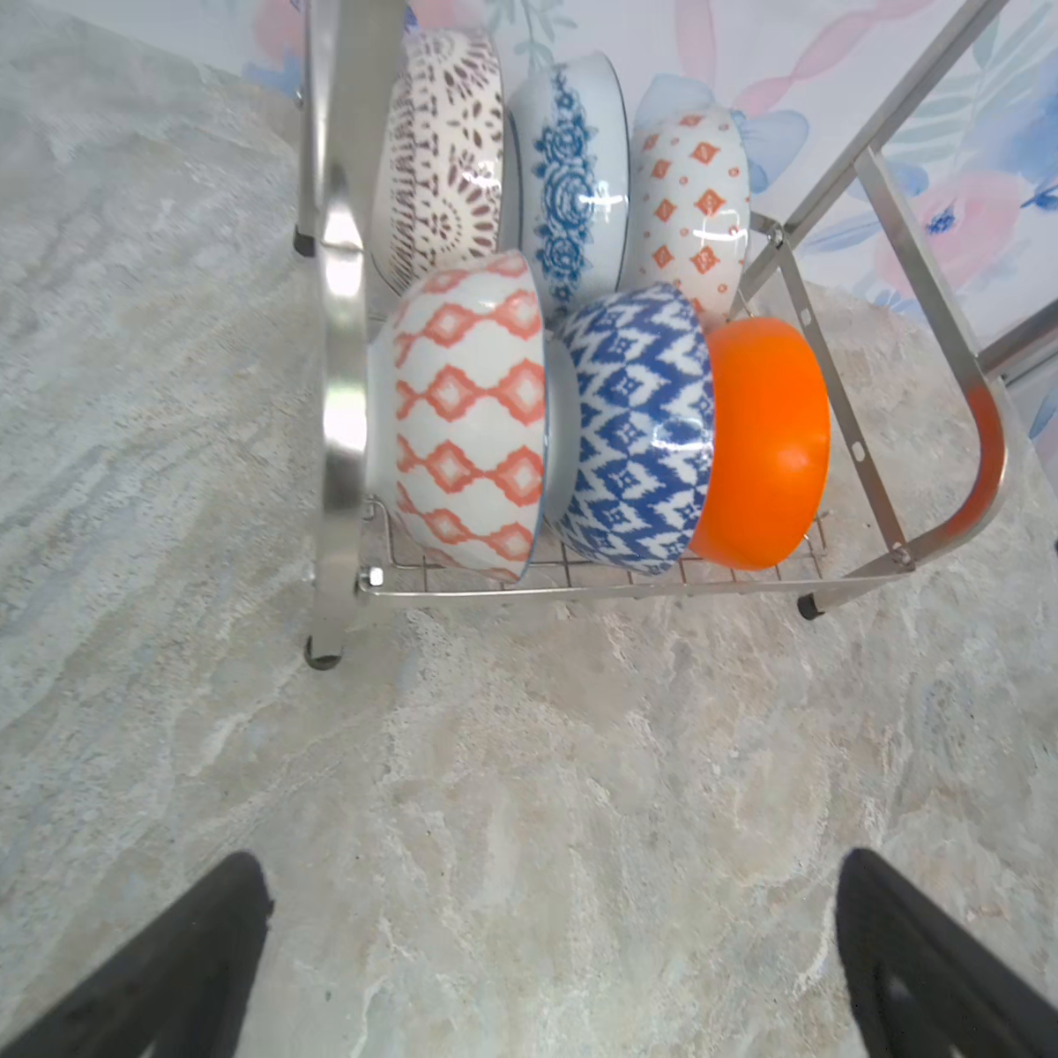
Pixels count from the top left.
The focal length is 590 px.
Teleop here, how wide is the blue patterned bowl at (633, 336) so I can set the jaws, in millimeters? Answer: 47 millimeters.
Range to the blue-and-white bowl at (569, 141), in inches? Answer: 9.7 inches.
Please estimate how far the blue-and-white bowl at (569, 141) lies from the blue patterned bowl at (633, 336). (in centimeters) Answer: 9.6 centimeters.
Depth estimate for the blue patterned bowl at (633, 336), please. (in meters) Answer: 0.211 meters.
